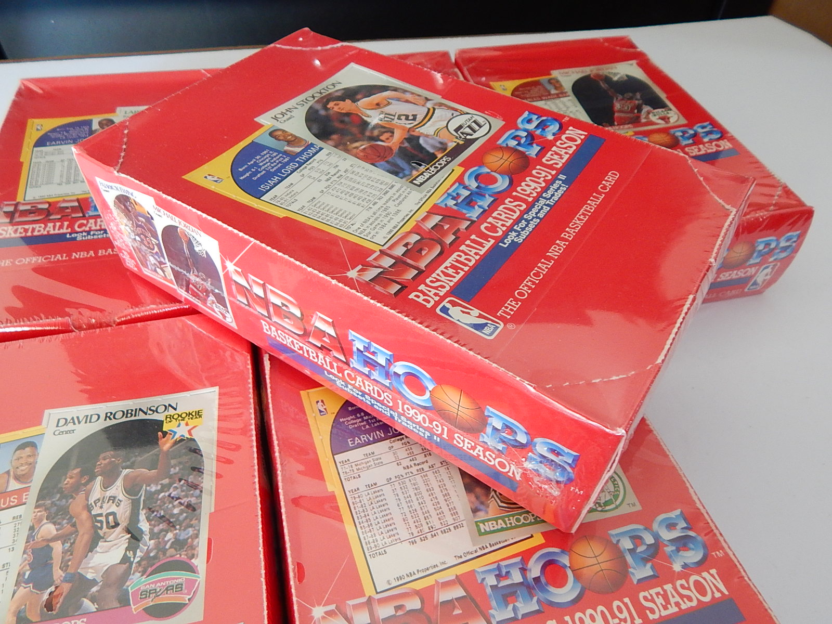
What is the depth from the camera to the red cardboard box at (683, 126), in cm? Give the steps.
Opposite edges: (505, 45), (770, 287)
Real size parallel to the image plane ≈ 24.7 cm
Size in the image = √((770 - 505)² + (287 - 45)²) = 359 px
Focal length ≈ 600 px
Distance = focal length × real size / size in the image = 600 × 24.7 / 359 = 41.3 cm
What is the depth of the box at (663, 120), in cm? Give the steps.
Opposite edges: (505, 45), (769, 286)
Real size parallel to the image plane ≈ 24.7 cm
Size in the image = √((769 - 505)² + (286 - 45)²) = 357 px
Distance = focal length × real size / size in the image = 600 × 24.7 / 357 = 41.5 cm
